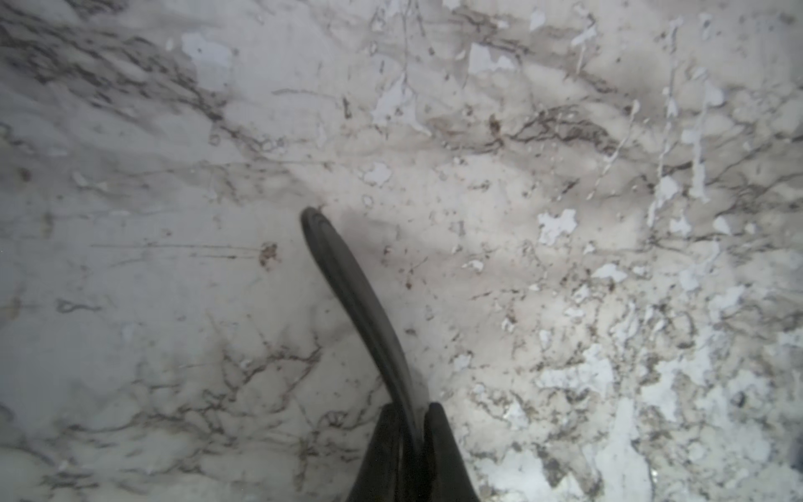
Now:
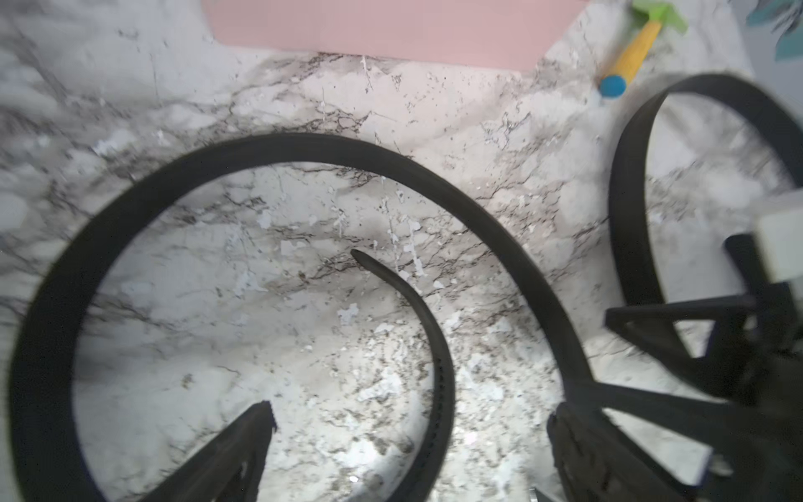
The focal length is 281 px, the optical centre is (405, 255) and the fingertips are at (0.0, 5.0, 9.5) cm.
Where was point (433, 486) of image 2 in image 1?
out of view
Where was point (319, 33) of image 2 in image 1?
out of view
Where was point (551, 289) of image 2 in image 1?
out of view
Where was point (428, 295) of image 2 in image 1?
[698, 237]
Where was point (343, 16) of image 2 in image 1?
out of view
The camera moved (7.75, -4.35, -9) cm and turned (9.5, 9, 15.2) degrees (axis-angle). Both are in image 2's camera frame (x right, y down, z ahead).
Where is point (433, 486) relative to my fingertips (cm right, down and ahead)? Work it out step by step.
Same point in image 1: out of view, so can't triangulate
Depth by eye ≈ 18.6 cm
Right of the camera ≈ 1.9 cm
Down from the camera ≈ 14.3 cm
Offset = (right, down, depth) − fingertips = (1.9, 14.3, 18.6) − (0.0, 5.0, 9.5) = (1.9, 9.3, 9.1) cm
Is that point where the fingertips would close? no
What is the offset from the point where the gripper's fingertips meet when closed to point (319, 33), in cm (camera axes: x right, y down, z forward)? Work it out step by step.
Same point in image 1: out of view, so can't triangulate
Depth by eye ≈ 21.5 cm
Right of the camera ≈ -6.6 cm
Down from the camera ≈ -16.0 cm
Offset = (right, down, depth) − fingertips = (-6.6, -16.0, 21.5) − (0.0, 5.0, 9.5) = (-6.6, -21.0, 12.0) cm
Is that point where the fingertips would close? no
